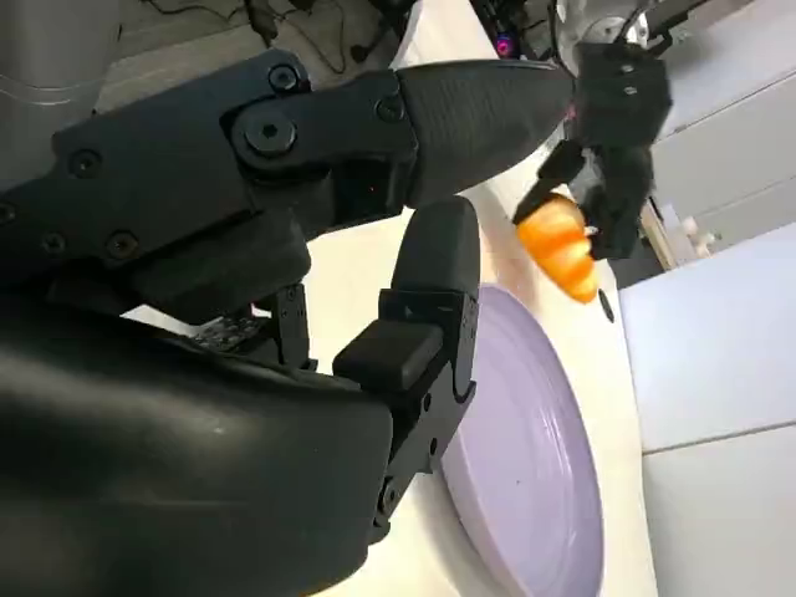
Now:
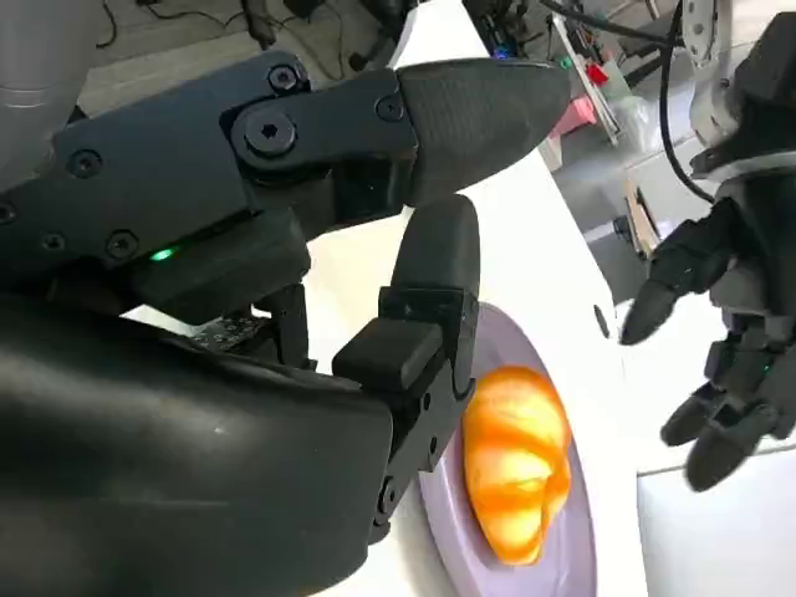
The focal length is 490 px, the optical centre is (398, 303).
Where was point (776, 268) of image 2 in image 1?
moved
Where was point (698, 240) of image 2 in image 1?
moved
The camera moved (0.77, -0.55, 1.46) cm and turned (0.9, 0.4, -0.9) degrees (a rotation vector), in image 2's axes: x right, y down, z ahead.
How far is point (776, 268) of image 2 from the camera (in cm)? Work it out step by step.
In image 1: it moved, so can't triangulate
Depth ~ 21.4 cm
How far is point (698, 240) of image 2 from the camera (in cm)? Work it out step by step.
In image 1: it moved, so can't triangulate
Depth ~ 24.2 cm
